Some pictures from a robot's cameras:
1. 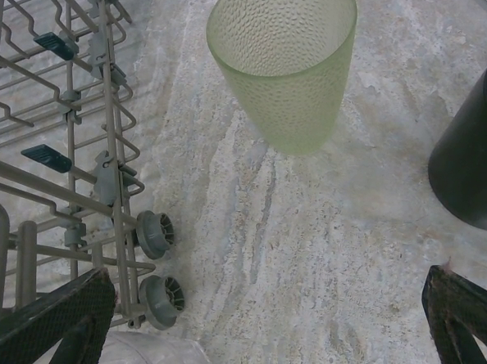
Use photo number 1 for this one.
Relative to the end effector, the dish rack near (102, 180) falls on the left.
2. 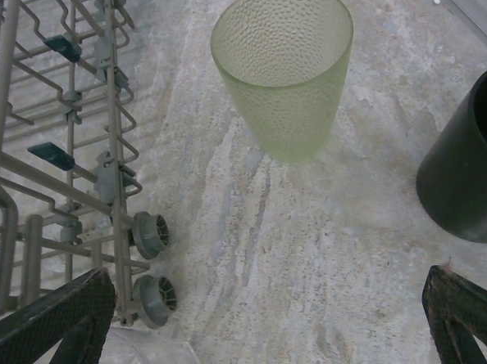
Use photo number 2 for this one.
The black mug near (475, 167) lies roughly 0.130m from the fingertips.
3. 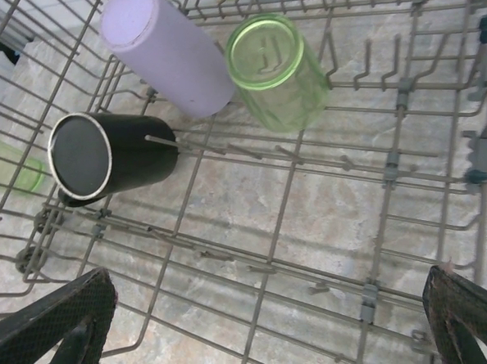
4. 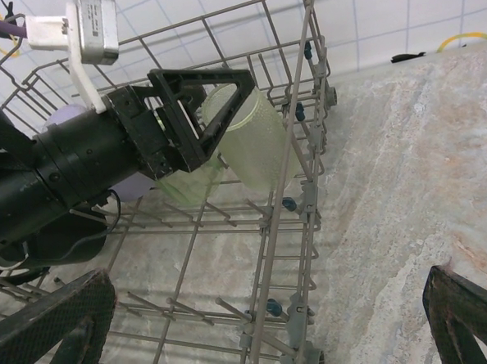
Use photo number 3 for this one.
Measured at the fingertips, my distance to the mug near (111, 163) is 0.227m.
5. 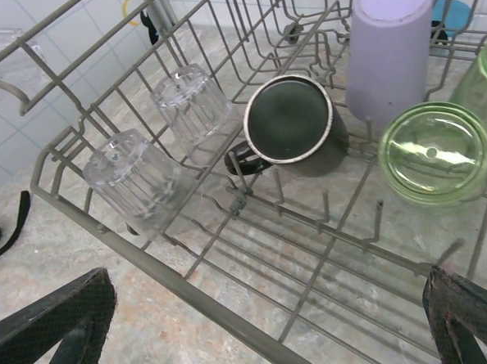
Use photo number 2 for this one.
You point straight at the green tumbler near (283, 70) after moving 0.012m to the right and 0.034m up.
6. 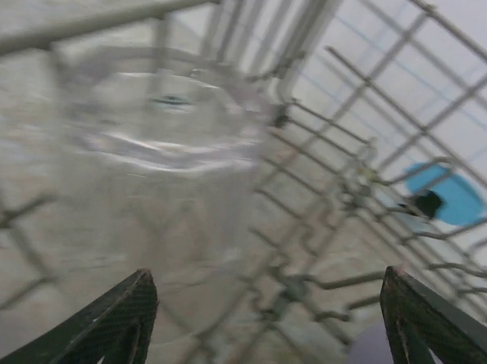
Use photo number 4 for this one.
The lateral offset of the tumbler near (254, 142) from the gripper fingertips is 0.012m to the left.
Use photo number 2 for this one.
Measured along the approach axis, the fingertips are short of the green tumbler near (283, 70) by 0.175m.
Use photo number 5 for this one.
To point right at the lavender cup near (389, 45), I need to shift 0.099m to the right and 0.049m up.
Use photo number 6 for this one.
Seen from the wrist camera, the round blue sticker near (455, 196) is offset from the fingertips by 0.197m to the right.
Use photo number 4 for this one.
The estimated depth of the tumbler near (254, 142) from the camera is 0.295m.
